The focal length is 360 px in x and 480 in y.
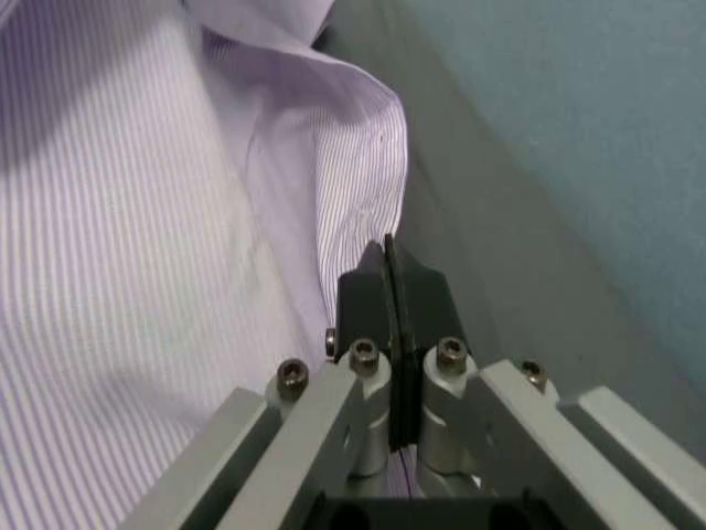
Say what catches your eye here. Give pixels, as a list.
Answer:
- shirt [166,222]

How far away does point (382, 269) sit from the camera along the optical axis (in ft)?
0.413
